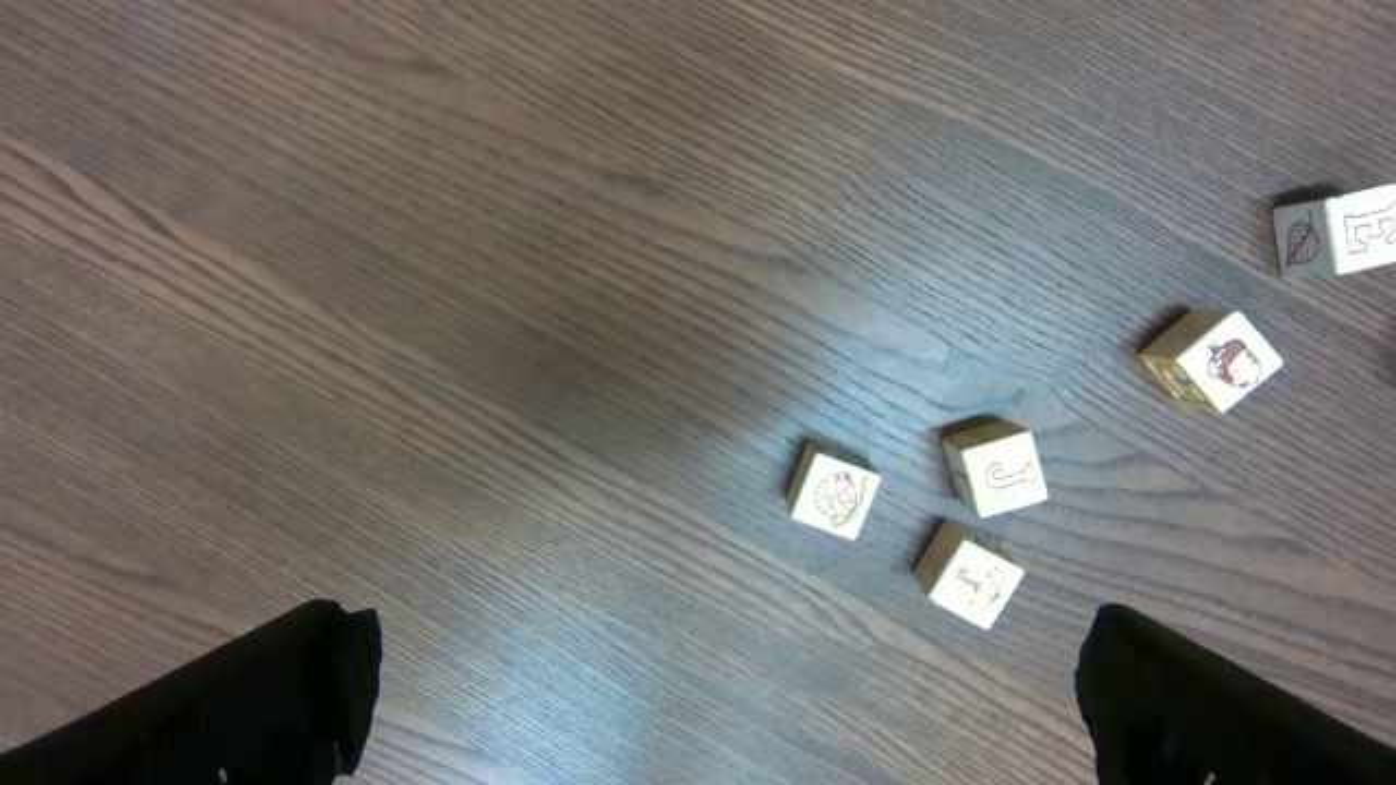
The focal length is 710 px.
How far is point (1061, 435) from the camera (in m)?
0.317
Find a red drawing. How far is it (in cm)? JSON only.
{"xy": [1233, 367], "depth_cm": 28.0}
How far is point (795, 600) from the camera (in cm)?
33.2
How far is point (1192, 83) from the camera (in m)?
0.297
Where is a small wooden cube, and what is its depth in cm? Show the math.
Position in the image: (991, 450)
Edges: (984, 427), (1007, 511)
Apparent span = √((1007 − 984)² + (511 − 427)²) = 87 px
Actual span ≈ 3.6 cm
Distance from the camera = focal length × actual span ÷ apparent span = 710 × 3.6 ÷ 87 = 29.4 cm
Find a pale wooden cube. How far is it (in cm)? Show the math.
Position in the image: (1336, 232)
Edges: (1332, 199), (1347, 273)
Apparent span = √((1347 − 1332)² + (273 − 199)²) = 76 px
Actual span ≈ 3.0 cm
Distance from the camera = focal length × actual span ÷ apparent span = 710 × 3.0 ÷ 76 = 28.0 cm
